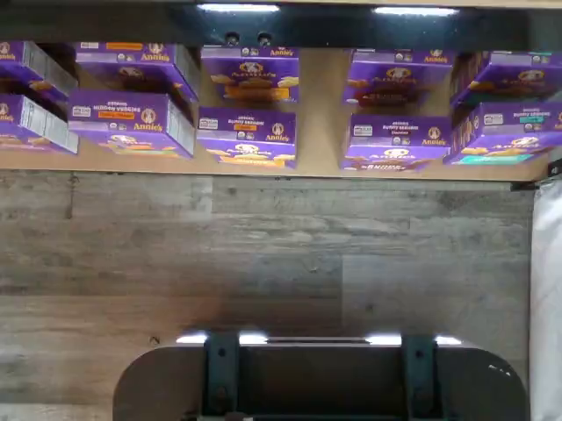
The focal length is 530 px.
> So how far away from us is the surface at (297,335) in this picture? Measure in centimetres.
It's roughly 99.1 centimetres from the lens.
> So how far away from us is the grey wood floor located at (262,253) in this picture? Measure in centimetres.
It's roughly 100.3 centimetres from the lens.
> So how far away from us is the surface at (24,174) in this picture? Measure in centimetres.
It's roughly 102.5 centimetres from the lens.
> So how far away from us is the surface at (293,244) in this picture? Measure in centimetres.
It's roughly 100.3 centimetres from the lens.
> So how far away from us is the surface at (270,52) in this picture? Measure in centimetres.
It's roughly 74.5 centimetres from the lens.
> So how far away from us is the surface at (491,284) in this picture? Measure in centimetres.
It's roughly 98.7 centimetres from the lens.
